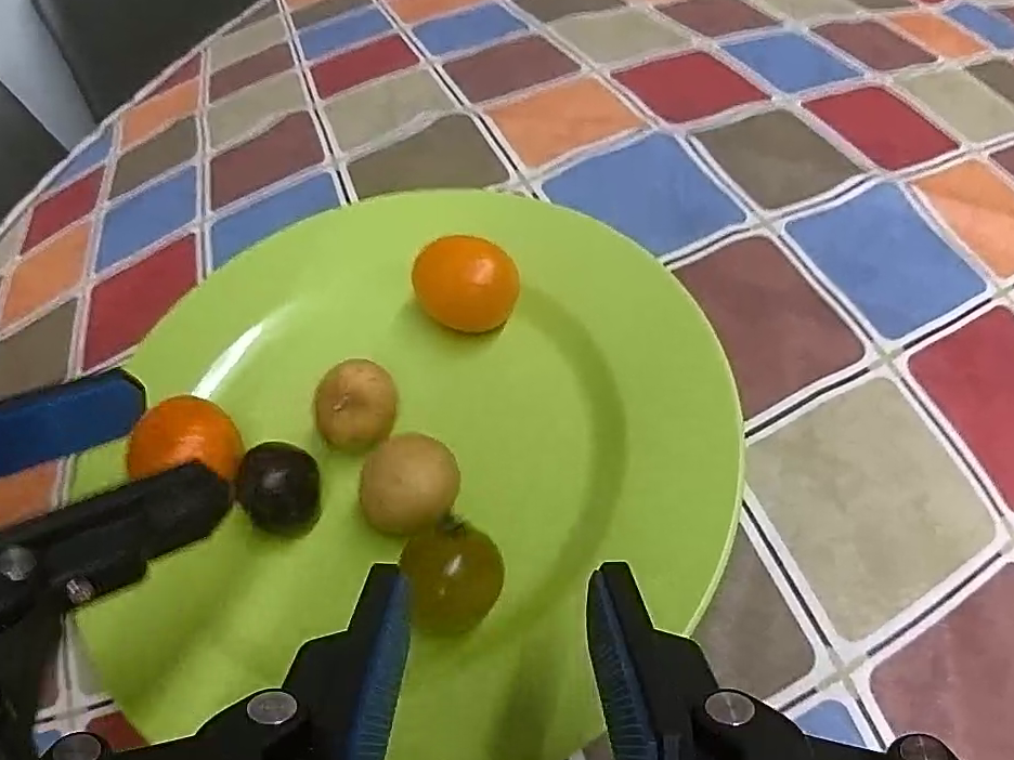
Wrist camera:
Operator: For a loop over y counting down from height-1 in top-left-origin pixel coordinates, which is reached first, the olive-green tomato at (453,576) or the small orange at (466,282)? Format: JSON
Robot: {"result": "the olive-green tomato"}
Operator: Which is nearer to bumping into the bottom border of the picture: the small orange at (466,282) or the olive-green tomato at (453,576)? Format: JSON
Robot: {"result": "the olive-green tomato"}
